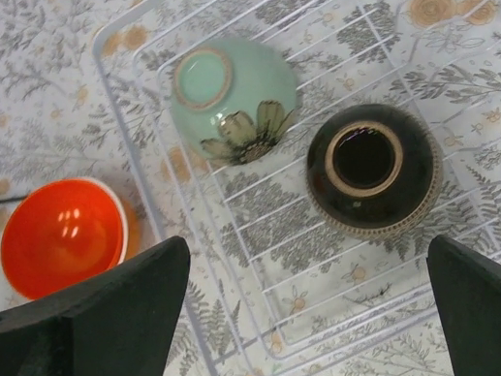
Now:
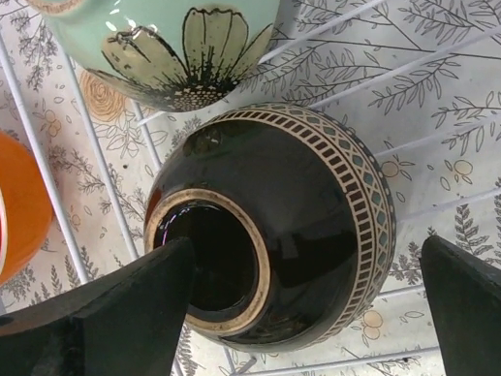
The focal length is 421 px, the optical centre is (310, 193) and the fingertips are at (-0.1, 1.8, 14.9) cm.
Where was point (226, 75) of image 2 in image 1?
[273, 136]
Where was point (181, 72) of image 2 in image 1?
[254, 134]
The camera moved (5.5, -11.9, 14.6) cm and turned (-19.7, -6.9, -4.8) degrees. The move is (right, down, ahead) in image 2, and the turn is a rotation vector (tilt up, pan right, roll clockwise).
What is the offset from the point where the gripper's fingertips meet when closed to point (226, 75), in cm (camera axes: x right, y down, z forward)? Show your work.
Match in image 1: (273, 136)
Lens distortion: small
Without the rotation = (273, 136) rotated by (19.7, 6.9, 4.8) degrees = (335, -26)
Disparity in x = 335 - 226 = 109 px
Pixels from centre = 335 - 310 = 25 px
Depth = (focal length * move right - pixels from centre * move ahead) / disparity = (421 * 5.5 - 25 * 14.6) / 109 = (2315.5 - 365) / 109 = 1950.5 / 109 = 17.9 cm
Right of the camera = (x - centre x) * depth / focal length = (226 - 310) * 17.9 / 421 = -3.6 cm
Down from the camera = (y - centre y) * depth / focal length = (75 - 193) * 17.9 / 421 = -5.0 cm
Offset = (right, down, depth) - fingertips = (-3.6, -5.0, 17.9) - (-0.1, 1.8, 14.9) = (-3.5, -6.8, 3.0) cm
Would the fingertips close on that exact spot? no
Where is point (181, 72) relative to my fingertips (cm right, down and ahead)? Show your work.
Match in image 1: (254, 134)
Lens distortion: small
Without the rotation = (254, 134) rotated by (19.7, 6.9, 4.8) degrees = (314, -30)
Disparity in x = 314 - 181 = 133 px
Pixels from centre = 314 - 310 = 4 px
Depth = (focal length * move right - pixels from centre * move ahead) / disparity = (421 * 5.5 - 4 * 14.6) / 133 = (2315.5 - 58.4) / 133 = 2257.1 / 133 = 17.0 cm
Right of the camera = (x - centre x) * depth / focal length = (181 - 310) * 17.0 / 421 = -5.2 cm
Down from the camera = (y - centre y) * depth / focal length = (72 - 193) * 17.0 / 421 = -4.9 cm
Offset = (right, down, depth) - fingertips = (-5.2, -4.9, 17.0) - (-0.1, 1.8, 14.9) = (-5.1, -6.7, 2.1) cm
Would the fingertips close on that exact spot? no
